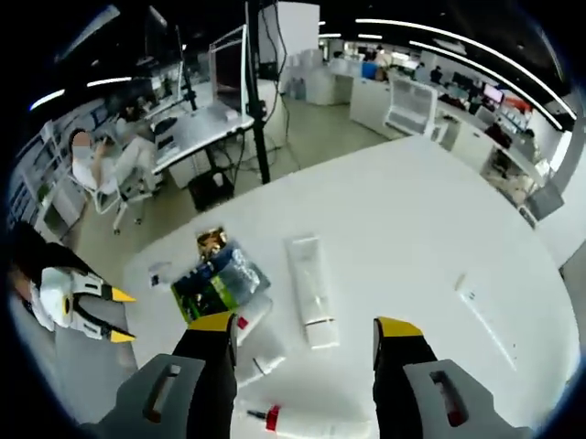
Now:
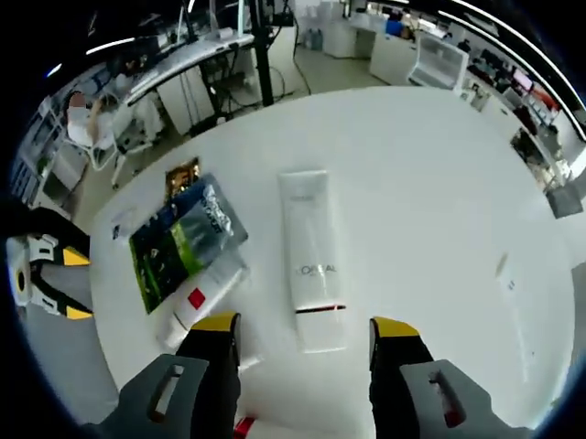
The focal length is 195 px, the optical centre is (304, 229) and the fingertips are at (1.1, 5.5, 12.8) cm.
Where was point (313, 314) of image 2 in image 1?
[316, 325]
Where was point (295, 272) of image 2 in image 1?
[303, 302]
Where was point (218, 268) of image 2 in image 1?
[254, 304]
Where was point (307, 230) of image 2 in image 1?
[308, 278]
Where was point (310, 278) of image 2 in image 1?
[312, 305]
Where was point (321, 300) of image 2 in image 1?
[319, 316]
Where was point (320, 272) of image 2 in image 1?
[318, 301]
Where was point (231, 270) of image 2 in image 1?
[263, 304]
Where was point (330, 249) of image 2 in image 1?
[323, 287]
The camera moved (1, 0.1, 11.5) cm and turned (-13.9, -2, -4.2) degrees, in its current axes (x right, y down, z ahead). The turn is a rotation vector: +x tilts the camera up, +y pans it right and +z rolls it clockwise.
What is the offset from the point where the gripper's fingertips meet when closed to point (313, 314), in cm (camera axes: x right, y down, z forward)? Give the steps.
In image 1: (316, 325)
Lens distortion: too large to triangulate
Depth by eye ≈ 13.7 cm
Right of the camera ≈ 0.7 cm
Down from the camera ≈ 6.4 cm
From the fingertips = (right, down, depth) - fingertips = (0.7, 6.4, 13.7) - (1.1, 5.5, 12.8) = (-0.4, 0.9, 0.9) cm
Between the fingers? maybe
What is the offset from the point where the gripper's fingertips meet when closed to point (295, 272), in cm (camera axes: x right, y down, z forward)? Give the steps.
In image 1: (303, 302)
Lens distortion: too large to triangulate
Depth by eye ≈ 15.8 cm
Right of the camera = (x - centre x) × depth / focal length = (295 - 304) × 15.8 / 195 = -0.7 cm
Down from the camera = (y - centre y) × depth / focal length = (272 - 229) × 15.8 / 195 = 3.5 cm
From the fingertips = (right, down, depth) - fingertips = (-0.7, 3.5, 15.8) - (1.1, 5.5, 12.8) = (-1.8, -2.0, 3.0) cm
Between the fingers? no
